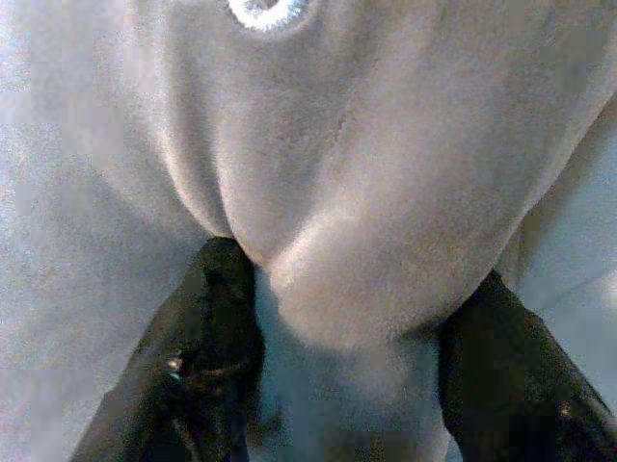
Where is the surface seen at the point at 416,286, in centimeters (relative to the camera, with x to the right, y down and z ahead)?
(1.8, 1.0, 6.5)

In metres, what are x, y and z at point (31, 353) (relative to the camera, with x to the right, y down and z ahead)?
(-0.068, 0.031, 0.096)

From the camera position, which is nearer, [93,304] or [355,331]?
[355,331]

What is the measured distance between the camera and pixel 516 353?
0.203ft

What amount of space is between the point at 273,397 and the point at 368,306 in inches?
1.09

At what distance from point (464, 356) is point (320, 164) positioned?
42 mm

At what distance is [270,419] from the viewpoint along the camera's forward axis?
7.6 cm

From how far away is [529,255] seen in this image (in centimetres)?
10.1

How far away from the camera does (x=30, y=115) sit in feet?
0.262

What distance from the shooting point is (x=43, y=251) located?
9.0 centimetres

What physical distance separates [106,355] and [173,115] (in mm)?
66

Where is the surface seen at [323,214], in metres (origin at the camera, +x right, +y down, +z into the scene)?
(0.003, -0.002, 0.065)

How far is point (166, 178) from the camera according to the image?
80 millimetres

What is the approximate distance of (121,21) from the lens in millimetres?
66

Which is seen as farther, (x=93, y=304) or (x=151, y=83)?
(x=93, y=304)

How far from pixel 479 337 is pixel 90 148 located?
0.276 ft

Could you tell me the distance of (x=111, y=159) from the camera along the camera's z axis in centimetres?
8.2

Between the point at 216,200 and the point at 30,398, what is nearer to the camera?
the point at 216,200

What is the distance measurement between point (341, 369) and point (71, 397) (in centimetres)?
7.2

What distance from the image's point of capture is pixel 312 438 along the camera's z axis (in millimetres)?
77

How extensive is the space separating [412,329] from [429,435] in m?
0.026
